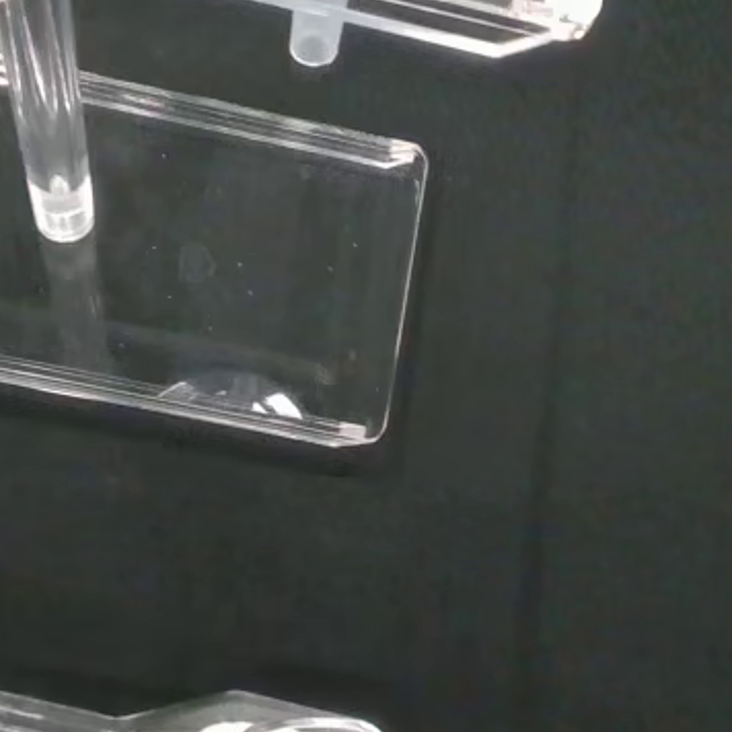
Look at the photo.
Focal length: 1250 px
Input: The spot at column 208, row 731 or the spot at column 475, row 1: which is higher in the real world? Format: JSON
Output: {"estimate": "spot at column 475, row 1"}
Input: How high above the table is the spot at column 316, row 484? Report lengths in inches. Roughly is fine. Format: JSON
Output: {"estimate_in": 0}
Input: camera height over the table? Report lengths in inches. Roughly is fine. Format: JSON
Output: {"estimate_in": 13}
